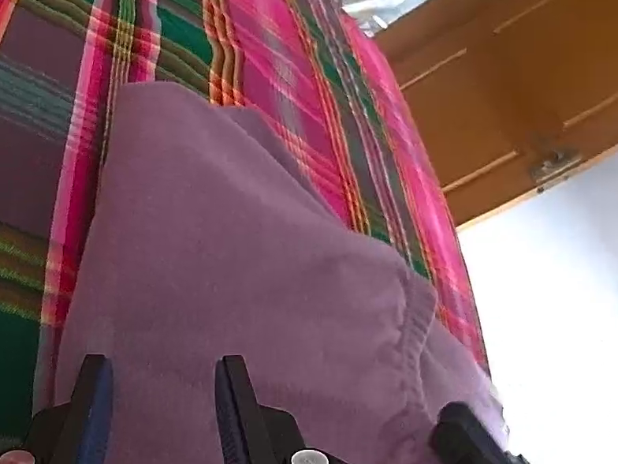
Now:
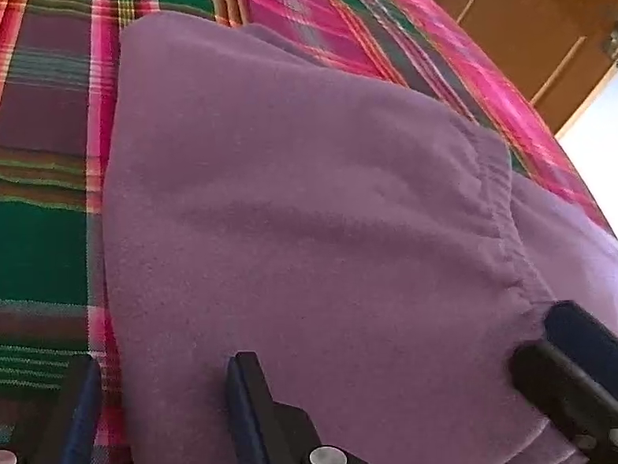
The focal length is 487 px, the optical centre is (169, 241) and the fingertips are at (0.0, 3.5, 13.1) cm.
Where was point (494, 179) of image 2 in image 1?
[413, 331]
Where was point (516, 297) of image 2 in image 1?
[407, 449]
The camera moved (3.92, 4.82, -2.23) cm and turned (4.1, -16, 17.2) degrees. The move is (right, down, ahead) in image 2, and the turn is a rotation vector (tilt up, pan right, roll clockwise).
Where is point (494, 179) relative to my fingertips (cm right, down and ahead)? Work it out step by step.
Match in image 1: (413, 331)
Lens distortion: too large to triangulate
Depth ≈ 20.2 cm
Right of the camera ≈ 16.2 cm
Down from the camera ≈ -3.1 cm
Offset = (right, down, depth) − fingertips = (16.2, -3.1, 20.2) − (0.0, 3.5, 13.1) = (16.2, -6.6, 7.1) cm
Between the fingers? no
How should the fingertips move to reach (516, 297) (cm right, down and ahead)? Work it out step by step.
Match in image 1: (407, 449)
Lens distortion: large, but it mostly cancels out here
Corrected for the turn = (407, 449) rotated by (-4.1, 16, -17.2) degrees = (697, 420)
Parallax in x = 697 − 516 = 181 px
Pixels from centre = 697 − 169 = 528 px
Depth = (focal length × move right − pixels from centre × move ahead) ÷ parallax = (487 × 3.92 − 528 × (-2.23)) ÷ 181 = (1909.04 − (-1177.44)) ÷ 181 = 3086.48 ÷ 181 = 17.1 cm
Right of the camera ≈ 15.1 cm
Down from the camera ≈ 2.4 cm
Offset = (right, down, depth) − fingertips = (15.1, 2.4, 17.1) − (0.0, 3.5, 13.1) = (15.1, -1.1, 4.0) cm
Between the fingers? no
